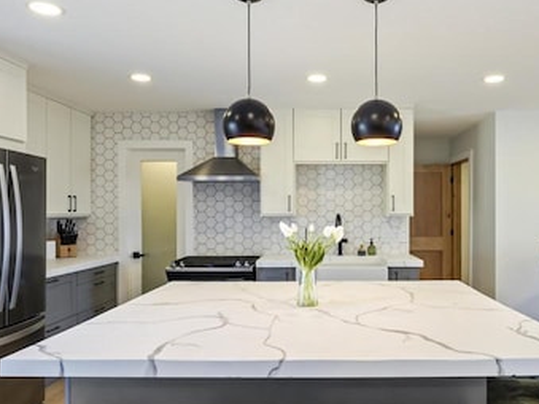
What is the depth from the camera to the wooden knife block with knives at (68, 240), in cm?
495.3
